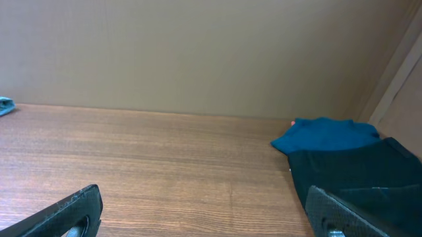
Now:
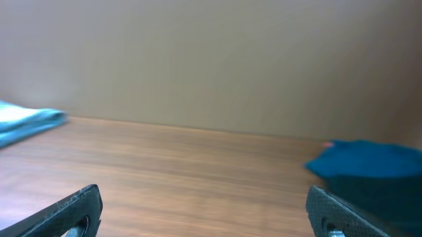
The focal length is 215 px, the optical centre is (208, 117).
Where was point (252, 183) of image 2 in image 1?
[220, 163]
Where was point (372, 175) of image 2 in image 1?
[329, 149]
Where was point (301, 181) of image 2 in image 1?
[267, 158]
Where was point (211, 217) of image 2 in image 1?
[179, 199]
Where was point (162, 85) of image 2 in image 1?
[125, 67]
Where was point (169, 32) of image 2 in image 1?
[129, 8]
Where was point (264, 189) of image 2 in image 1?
[232, 168]
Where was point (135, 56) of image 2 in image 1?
[92, 35]
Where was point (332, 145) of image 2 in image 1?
[295, 123]
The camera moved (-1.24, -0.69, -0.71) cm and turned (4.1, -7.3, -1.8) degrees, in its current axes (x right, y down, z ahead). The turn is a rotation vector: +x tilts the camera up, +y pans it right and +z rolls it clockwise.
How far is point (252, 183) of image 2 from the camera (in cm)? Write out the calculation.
Same point in image 1: (220, 163)
Lens distortion: small
Without the rotation = (220, 163) rotated by (-4.1, 7.3, 1.8) degrees = (247, 181)
Disparity in x = 247 - 252 = -5 px, too small to triangulate
Estimated depth: about 42.2 cm
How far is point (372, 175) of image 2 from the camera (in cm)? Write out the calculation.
Same point in image 1: (329, 149)
Lens distortion: small
Without the rotation = (329, 149) rotated by (-4.1, 7.3, 1.8) degrees = (369, 173)
Disparity in x = 369 - 372 = -3 px, too small to triangulate
Estimated depth: about 39.9 cm
